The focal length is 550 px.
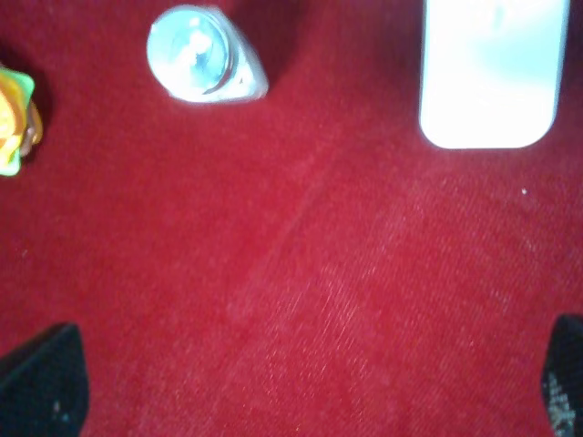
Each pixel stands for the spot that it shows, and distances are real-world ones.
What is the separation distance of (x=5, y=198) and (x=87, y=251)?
53mm

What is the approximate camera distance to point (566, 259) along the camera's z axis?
0.292m

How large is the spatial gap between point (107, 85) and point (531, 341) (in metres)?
0.262

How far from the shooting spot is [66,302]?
1.022ft

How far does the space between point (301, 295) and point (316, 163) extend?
72 mm

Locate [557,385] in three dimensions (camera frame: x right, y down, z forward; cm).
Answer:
(5.4, 3.4, 11.5)

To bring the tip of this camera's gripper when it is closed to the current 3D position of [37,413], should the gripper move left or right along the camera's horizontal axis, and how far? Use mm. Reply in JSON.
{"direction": "left", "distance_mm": 50}

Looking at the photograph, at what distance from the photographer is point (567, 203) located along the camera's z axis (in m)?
0.287

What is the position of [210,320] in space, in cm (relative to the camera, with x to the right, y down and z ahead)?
(-4.7, 5.5, 30.5)

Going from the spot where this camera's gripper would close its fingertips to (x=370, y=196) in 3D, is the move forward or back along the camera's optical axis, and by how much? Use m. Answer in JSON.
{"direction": "forward", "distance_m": 0.167}

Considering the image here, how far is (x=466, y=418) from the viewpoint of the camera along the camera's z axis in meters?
0.309

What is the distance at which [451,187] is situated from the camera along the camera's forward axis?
28.8 cm

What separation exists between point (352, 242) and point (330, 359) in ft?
0.218

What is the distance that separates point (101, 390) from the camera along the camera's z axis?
0.319 m

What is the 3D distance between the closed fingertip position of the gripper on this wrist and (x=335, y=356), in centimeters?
18.7

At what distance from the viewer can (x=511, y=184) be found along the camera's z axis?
0.939 feet

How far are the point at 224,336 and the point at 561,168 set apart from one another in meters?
0.198

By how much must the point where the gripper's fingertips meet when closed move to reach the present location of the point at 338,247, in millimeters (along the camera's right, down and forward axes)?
(19, -16, 173)

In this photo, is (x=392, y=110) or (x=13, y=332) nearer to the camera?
(x=392, y=110)

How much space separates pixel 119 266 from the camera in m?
0.306

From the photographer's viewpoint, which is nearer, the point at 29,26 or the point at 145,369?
the point at 29,26

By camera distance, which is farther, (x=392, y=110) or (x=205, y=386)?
(x=205, y=386)

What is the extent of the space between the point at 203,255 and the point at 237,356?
6.0 centimetres

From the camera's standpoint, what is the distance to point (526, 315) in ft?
0.979

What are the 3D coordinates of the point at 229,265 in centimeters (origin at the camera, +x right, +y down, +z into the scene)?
(-3.7, 2.4, 30.0)
